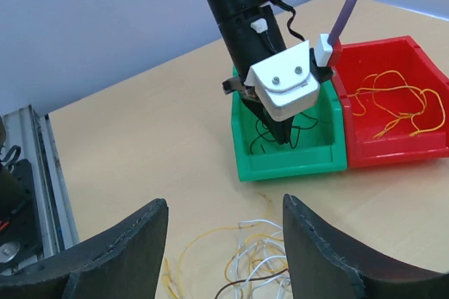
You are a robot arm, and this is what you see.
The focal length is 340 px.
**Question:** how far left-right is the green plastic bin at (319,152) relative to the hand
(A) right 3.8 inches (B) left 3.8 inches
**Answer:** (A) right 3.8 inches

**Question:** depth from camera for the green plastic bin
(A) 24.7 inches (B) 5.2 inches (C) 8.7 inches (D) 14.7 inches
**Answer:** (D) 14.7 inches

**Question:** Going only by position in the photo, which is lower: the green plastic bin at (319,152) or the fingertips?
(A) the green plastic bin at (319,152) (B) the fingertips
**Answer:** (B) the fingertips

